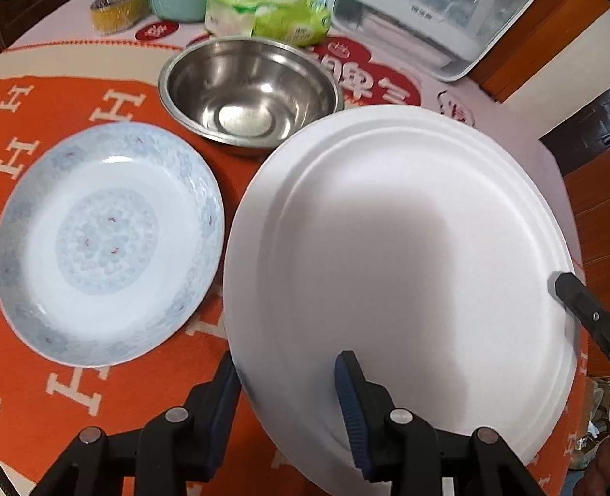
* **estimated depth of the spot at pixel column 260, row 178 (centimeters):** 13
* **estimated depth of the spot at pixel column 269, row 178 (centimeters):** 13
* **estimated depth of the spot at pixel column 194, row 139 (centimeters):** 23
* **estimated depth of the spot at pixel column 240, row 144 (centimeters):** 19
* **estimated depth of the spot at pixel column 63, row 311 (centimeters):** 15
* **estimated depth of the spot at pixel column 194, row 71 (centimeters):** 22
